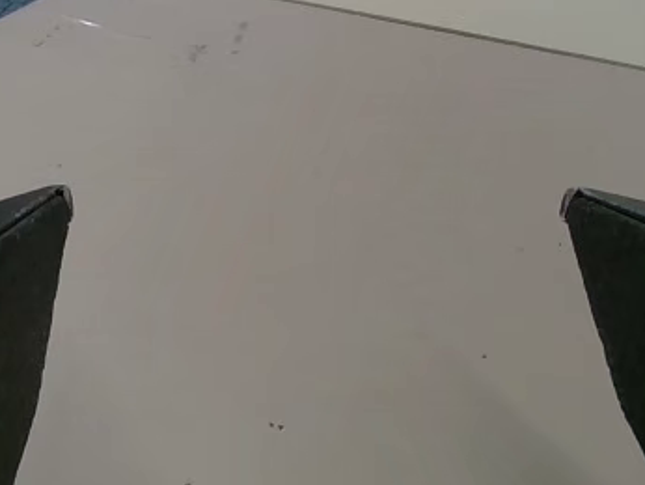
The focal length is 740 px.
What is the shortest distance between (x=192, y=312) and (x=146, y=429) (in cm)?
3.3

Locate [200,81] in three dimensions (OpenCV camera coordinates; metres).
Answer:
(-0.042, -0.056, 0.249)

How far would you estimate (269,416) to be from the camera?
13.7 centimetres

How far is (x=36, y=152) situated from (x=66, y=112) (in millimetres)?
26

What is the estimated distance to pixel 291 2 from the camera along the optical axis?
323mm

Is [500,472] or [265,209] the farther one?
[265,209]

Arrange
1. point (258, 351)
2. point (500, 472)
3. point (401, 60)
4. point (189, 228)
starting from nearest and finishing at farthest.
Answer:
point (500, 472), point (258, 351), point (189, 228), point (401, 60)

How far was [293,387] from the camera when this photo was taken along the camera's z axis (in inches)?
5.65

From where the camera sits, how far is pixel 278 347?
0.496 ft

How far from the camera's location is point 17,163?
19.6 centimetres

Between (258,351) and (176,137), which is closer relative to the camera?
(258,351)

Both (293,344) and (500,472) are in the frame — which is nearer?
(500,472)

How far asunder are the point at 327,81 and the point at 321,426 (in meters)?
0.151

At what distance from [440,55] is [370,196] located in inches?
4.27

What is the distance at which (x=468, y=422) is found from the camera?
0.137 metres

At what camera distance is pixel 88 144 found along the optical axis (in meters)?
0.208

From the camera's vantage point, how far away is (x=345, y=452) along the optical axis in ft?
0.434

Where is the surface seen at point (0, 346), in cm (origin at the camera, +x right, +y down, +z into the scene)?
(-3.3, 1.1, 7.4)

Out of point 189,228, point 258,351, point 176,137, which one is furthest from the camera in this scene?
point 176,137

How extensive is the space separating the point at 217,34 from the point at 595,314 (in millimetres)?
221

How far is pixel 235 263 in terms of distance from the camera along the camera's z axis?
17.1 centimetres

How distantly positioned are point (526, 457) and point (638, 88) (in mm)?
191

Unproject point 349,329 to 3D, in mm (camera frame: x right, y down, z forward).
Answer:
(5, 18, 158)
